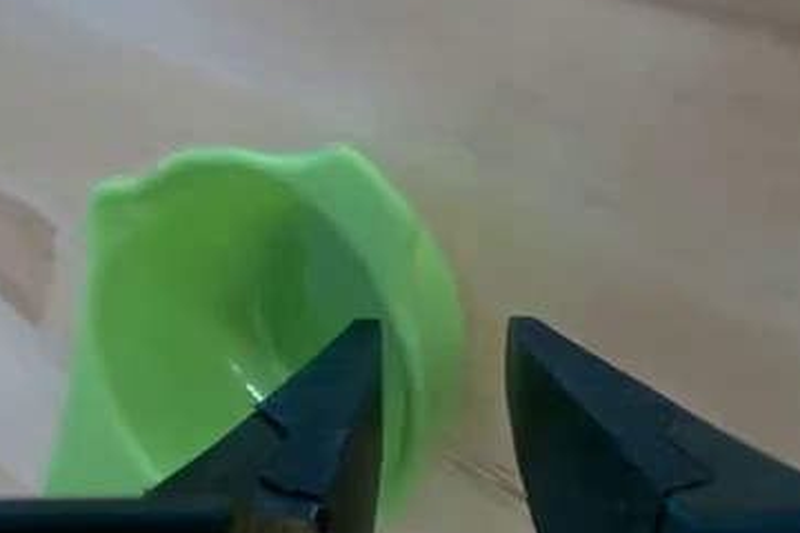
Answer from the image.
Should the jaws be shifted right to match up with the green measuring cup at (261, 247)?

Nope.

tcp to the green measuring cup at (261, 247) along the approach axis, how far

4.0 cm.

